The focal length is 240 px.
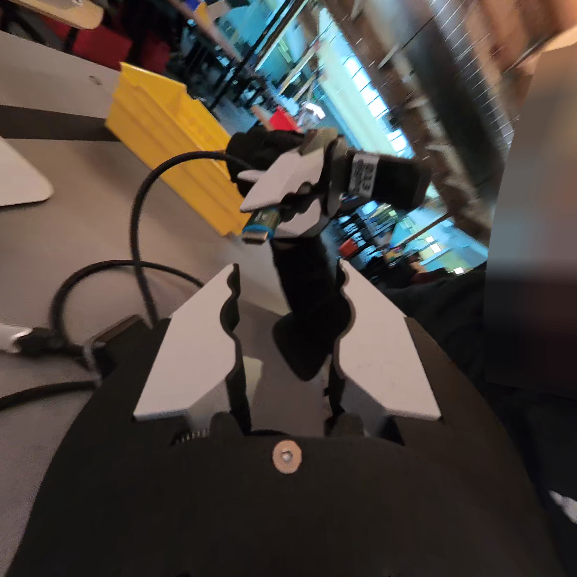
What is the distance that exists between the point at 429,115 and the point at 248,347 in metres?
6.087

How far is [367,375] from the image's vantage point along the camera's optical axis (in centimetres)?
7.0

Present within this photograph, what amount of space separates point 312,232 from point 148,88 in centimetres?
46.1

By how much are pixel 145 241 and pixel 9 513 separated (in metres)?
0.283

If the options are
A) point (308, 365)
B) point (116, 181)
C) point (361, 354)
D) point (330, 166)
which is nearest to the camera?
point (361, 354)

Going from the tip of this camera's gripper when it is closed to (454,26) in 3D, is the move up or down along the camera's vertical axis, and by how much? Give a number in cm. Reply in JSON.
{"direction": "up", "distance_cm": 280.6}

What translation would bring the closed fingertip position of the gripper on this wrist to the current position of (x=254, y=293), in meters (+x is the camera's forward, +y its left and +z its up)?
(0.325, 0.068, -0.025)

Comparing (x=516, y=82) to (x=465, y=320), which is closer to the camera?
(x=465, y=320)

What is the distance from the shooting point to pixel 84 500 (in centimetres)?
4.7

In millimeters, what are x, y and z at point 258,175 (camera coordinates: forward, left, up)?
(193, 24, 90)

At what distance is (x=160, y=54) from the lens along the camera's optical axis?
249.3 centimetres

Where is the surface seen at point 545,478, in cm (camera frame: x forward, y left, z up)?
(23.4, -24.9, -18.4)

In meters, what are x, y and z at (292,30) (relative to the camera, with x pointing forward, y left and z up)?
(4.875, -0.088, 5.202)

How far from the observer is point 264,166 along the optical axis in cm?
22.2

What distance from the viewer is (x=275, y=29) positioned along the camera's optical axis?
4.536 metres

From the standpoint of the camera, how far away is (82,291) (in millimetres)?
243

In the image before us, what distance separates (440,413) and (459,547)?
27mm

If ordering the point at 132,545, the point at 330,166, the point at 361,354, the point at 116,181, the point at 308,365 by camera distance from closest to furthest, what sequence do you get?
the point at 132,545 → the point at 361,354 → the point at 330,166 → the point at 116,181 → the point at 308,365

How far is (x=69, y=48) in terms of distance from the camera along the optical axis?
107.9 centimetres

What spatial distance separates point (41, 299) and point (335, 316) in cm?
39.3

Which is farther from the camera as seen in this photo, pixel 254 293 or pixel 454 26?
pixel 454 26

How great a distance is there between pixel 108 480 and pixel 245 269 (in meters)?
0.460

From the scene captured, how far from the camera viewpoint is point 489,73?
9.004 feet

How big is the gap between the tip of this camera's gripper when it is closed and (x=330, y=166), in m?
0.123

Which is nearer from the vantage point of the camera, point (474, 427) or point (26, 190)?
point (474, 427)

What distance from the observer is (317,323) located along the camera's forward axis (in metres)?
0.464

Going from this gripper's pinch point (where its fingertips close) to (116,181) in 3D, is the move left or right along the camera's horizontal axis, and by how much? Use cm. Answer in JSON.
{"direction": "left", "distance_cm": 25.7}
